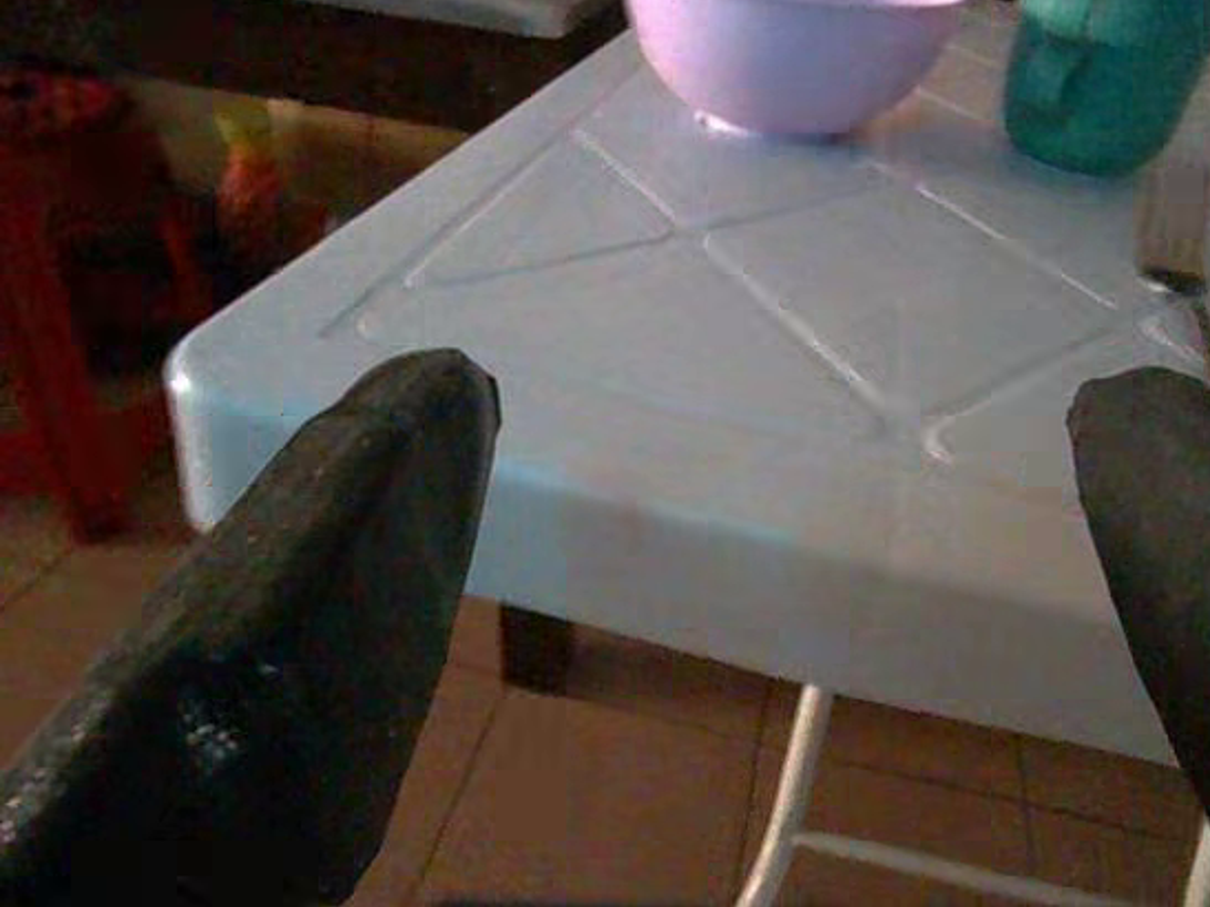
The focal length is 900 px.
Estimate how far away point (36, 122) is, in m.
0.890
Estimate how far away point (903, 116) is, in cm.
40.0
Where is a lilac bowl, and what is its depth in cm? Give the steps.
Position in the image: (779, 38)
Edge pixels: (631, 22), (934, 61)
Size in the image = sqrt((934 - 631)**2 + (61 - 22)**2) = 305 px
Actual size ~ 11.8 cm
Depth = focal length * actual size / size in the image = 900 * 11.8 / 305 = 34.8 cm
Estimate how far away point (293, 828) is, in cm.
6.1
